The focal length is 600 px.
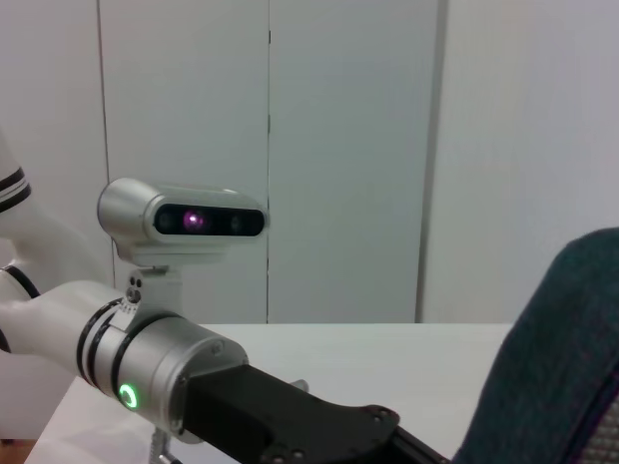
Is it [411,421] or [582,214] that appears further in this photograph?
[582,214]

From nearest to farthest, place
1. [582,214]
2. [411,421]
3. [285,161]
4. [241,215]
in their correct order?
[241,215] → [411,421] → [582,214] → [285,161]

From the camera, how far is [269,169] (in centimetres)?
125.3

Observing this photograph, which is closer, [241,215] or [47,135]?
[241,215]

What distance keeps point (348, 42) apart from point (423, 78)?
0.163 meters

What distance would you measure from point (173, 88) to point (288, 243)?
15.57 inches

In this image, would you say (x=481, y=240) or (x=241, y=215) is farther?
(x=481, y=240)

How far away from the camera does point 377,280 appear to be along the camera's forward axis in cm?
132.9

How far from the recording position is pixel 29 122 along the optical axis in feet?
4.076

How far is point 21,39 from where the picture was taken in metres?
1.201

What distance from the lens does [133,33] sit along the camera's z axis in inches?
46.30

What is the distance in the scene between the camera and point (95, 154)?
1.262 meters

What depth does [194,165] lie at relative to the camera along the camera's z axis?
4.131 ft

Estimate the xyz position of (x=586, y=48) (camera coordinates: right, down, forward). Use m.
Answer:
(0.321, -0.213, 0.705)

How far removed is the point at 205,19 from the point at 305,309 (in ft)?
2.098

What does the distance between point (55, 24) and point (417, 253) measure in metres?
0.861

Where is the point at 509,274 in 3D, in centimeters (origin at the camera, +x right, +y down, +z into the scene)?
(29.5, 6.3, 89.0)

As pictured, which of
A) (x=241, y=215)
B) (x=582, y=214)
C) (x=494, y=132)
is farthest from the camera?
(x=494, y=132)

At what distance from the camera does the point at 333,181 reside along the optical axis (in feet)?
4.128

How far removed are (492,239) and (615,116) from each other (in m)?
0.329

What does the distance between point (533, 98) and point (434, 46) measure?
403 mm

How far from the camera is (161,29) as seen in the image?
117.3 centimetres

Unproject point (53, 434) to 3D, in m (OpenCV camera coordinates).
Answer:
(-0.202, 0.161, 0.485)
